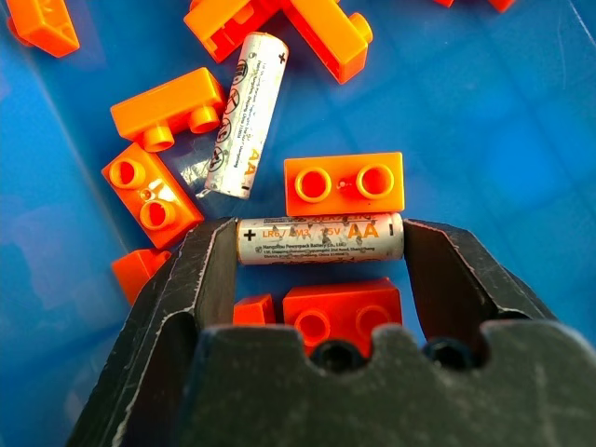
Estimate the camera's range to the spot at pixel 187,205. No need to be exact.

It's about 11 centimetres away.

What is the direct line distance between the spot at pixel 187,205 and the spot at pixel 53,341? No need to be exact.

Best guess: 6 centimetres.

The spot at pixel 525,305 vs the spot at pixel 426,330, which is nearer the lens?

The spot at pixel 525,305, I think.

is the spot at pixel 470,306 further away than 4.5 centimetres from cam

yes

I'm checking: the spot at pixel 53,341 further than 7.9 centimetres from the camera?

yes

